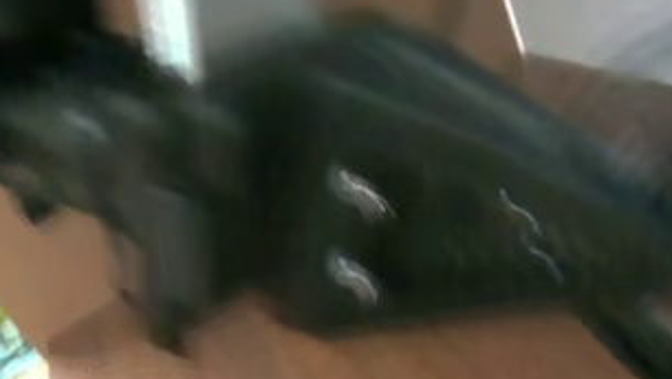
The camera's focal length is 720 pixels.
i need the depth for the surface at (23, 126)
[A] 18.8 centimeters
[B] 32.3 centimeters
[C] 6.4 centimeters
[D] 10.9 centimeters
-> [A] 18.8 centimeters
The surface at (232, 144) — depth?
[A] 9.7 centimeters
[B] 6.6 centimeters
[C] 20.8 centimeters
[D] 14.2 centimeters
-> [D] 14.2 centimeters
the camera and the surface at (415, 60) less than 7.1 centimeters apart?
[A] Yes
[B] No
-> [B] No
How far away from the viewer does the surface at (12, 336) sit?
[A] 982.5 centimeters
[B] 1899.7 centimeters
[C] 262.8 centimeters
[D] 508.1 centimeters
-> [C] 262.8 centimeters
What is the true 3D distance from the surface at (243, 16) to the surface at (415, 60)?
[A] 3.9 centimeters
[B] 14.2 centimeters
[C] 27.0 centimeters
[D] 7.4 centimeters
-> [A] 3.9 centimeters
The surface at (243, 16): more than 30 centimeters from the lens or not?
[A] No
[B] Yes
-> [A] No
